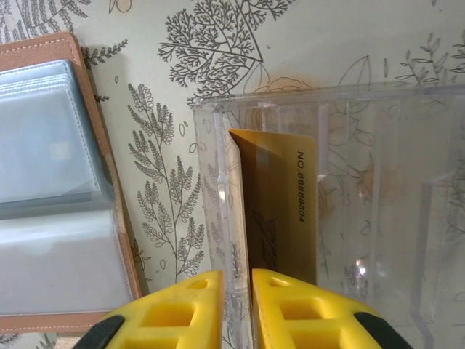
Imagine a barrier running down the left edge of the frame. Which would be nearer to it sideways, the orange-gold card at pixel (280, 203) or the bluish card at pixel (54, 142)?
the bluish card
Slicing the image top to bottom at a point between the bluish card at pixel (54, 142) and the orange-gold card at pixel (280, 203), would the bluish card at pixel (54, 142) be in the left or right half?
left
If the picture loses rows of pixels from its bottom, does the bluish card at pixel (54, 142) outlast the orange-gold card at pixel (280, 203)?
yes
Going from the bottom of the image toward the top, which do you get to later: the bluish card at pixel (54, 142) or the orange-gold card at pixel (280, 203)?
the bluish card
